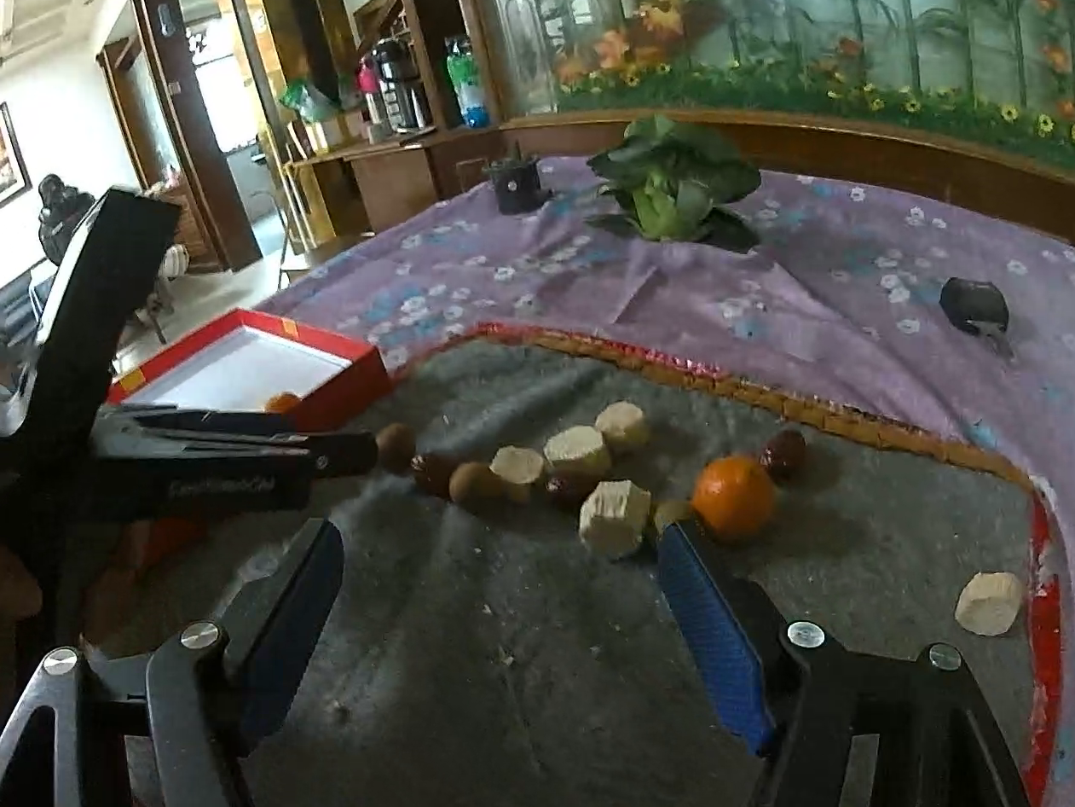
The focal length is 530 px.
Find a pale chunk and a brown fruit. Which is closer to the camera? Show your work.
Pale chunk: pixel (613, 519), depth ≈ 19.3 cm
Brown fruit: pixel (395, 442), depth ≈ 26.8 cm
Depths: 19.3 < 26.8
Answer: pale chunk
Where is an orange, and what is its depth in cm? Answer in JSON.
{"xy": [731, 496], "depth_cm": 18.4}
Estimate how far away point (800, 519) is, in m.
0.193
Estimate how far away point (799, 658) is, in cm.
6.4
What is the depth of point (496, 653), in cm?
18.0
